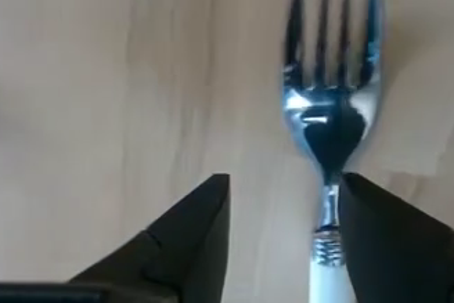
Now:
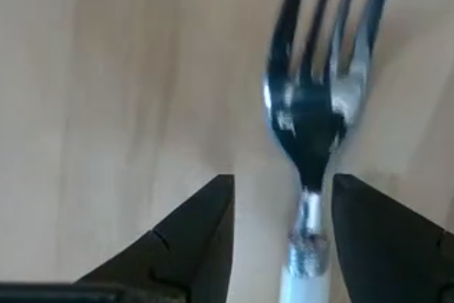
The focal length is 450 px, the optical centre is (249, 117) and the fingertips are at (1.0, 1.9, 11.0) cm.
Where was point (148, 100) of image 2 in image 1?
[191, 106]
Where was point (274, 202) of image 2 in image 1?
[303, 198]
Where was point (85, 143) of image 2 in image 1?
[138, 145]
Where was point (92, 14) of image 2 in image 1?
[139, 37]
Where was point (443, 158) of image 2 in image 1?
out of view
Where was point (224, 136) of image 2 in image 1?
[259, 137]
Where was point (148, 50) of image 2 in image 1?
[188, 64]
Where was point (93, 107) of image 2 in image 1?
[144, 114]
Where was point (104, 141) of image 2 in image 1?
[154, 144]
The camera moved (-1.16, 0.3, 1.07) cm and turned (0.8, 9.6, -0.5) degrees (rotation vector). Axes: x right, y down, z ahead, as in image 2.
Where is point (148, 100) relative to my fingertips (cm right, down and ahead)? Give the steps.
In image 1: (191, 106)
Lens distortion: small
Without the rotation = (191, 106) rotated by (-0.8, -9.6, 0.5) degrees = (112, 111)
Parallax in x = 112 - 148 = -36 px
Pixels from centre = 112 - 249 = -137 px
Depth = (focal length · move right - pixels from centre · move ahead) / parallax = (450 · (-1.16) - (-137) · 1.07) / (-36) = (-522 - (-146.59)) / (-36) = -375.41 / (-36) = 10.4 cm
Right of the camera = (x - centre x) · depth / focal length = (148 - 249) · 10.4 / 450 = -2.3 cm
Down from the camera = (y - centre y) · depth / focal length = (100 - 117) · 10.4 / 450 = -0.4 cm
Offset = (right, down, depth) - fingertips = (-2.3, -0.4, 10.4) - (1.0, 1.9, 11.0) = (-3.3, -2.3, -0.6) cm
Would closing now pinch that exact spot? no
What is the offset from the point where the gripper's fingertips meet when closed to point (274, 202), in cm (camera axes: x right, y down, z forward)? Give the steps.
In image 1: (303, 198)
Lens distortion: small
Without the rotation = (303, 198) rotated by (-0.8, -9.6, 0.5) degrees = (227, 204)
Parallax in x = 227 - 274 = -47 px
Pixels from centre = 227 - 249 = -22 px
Depth = (focal length · move right - pixels from centre · move ahead) / parallax = (450 · (-1.16) - (-22) · 1.07) / (-47) = (-522 - (-23.54)) / (-47) = -498.46 / (-47) = 10.6 cm
Right of the camera = (x - centre x) · depth / focal length = (274 - 249) · 10.6 / 450 = 0.6 cm
Down from the camera = (y - centre y) · depth / focal length = (202 - 117) · 10.6 / 450 = 2.0 cm
Offset = (right, down, depth) - fingertips = (0.6, 2.0, 10.6) - (1.0, 1.9, 11.0) = (-0.4, 0.1, -0.4) cm
Would closing now pinch that exact spot? yes
